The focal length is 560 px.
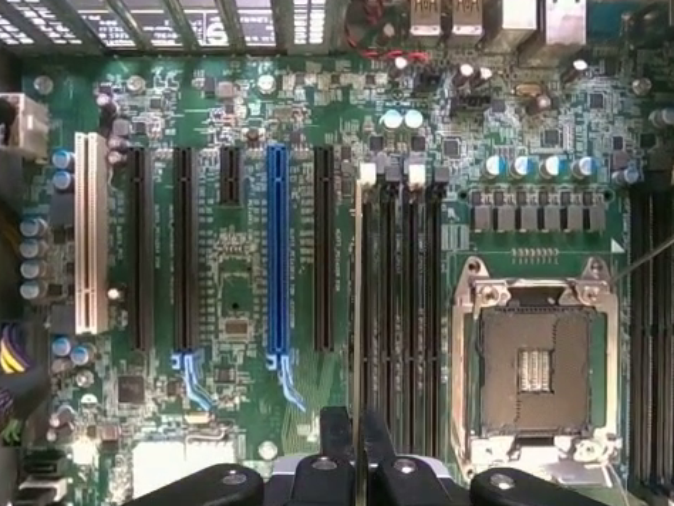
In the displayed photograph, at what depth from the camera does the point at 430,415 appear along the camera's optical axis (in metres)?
0.249

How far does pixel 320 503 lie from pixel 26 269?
0.191 meters

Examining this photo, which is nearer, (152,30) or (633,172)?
(152,30)

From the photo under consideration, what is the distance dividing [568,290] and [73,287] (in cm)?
22.1

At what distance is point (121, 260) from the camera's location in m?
0.242

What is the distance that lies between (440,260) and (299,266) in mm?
62

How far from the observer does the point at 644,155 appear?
260 mm

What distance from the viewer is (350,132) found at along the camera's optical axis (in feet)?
0.825

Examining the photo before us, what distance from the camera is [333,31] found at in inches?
9.05

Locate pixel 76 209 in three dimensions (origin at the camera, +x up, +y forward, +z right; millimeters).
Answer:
(18, 228, -109)

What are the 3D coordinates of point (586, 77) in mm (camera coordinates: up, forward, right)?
(79, 259, 112)

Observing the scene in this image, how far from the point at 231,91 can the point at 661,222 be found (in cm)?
20.0

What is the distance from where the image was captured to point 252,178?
248 millimetres

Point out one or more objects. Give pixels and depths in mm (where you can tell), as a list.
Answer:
- processor socket [536,371]: 254 mm
- ram [360,277]
- green board [219,306]: 246 mm

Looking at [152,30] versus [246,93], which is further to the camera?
[246,93]

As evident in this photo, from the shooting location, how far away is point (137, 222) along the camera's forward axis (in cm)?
23.4

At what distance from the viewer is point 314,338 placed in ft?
0.794
